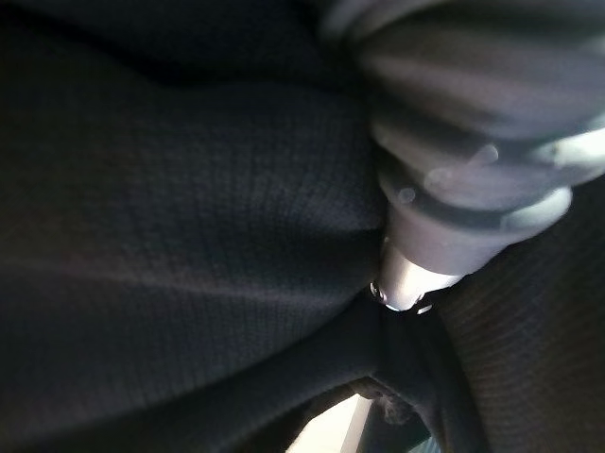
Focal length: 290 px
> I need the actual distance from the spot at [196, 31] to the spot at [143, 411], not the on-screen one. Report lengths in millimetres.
84 millimetres
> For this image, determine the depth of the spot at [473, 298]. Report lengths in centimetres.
8.1 centimetres
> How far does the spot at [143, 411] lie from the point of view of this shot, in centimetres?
7.1 centimetres
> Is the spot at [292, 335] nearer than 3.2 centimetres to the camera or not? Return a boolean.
False
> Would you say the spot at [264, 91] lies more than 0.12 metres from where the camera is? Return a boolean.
False
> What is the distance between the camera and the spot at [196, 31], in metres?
0.052 metres
